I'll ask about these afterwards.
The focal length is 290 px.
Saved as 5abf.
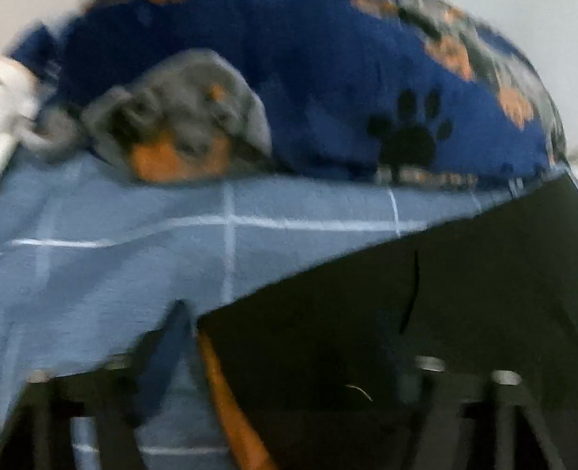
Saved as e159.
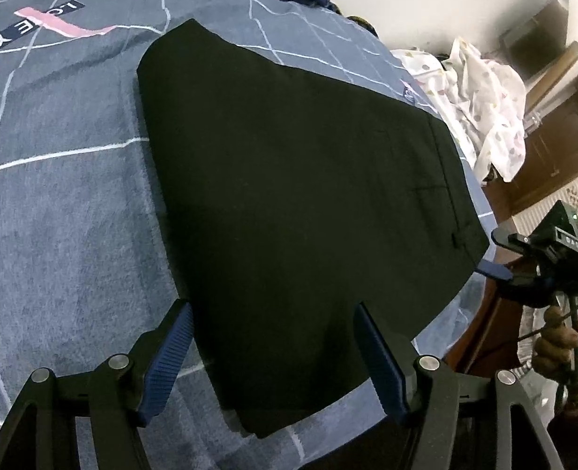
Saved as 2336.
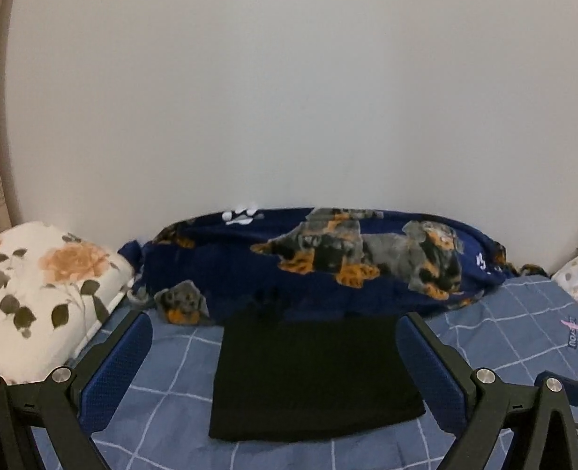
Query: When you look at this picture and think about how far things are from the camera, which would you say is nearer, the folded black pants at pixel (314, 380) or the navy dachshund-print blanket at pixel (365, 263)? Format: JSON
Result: {"estimate": "folded black pants"}
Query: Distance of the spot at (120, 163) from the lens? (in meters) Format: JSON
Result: {"estimate_m": 0.58}
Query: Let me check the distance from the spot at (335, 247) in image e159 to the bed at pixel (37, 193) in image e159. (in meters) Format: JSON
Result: {"estimate_m": 0.16}
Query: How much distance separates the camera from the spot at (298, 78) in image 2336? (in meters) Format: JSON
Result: {"estimate_m": 0.53}
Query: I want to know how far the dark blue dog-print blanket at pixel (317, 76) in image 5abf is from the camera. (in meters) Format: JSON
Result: {"estimate_m": 0.15}
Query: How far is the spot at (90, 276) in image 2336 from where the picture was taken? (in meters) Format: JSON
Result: {"estimate_m": 0.49}
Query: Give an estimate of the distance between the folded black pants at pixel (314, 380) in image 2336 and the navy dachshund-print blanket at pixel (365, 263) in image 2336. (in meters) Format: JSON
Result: {"estimate_m": 0.23}
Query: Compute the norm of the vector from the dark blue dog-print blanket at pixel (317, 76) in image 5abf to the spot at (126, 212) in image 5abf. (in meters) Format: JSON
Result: {"estimate_m": 0.14}
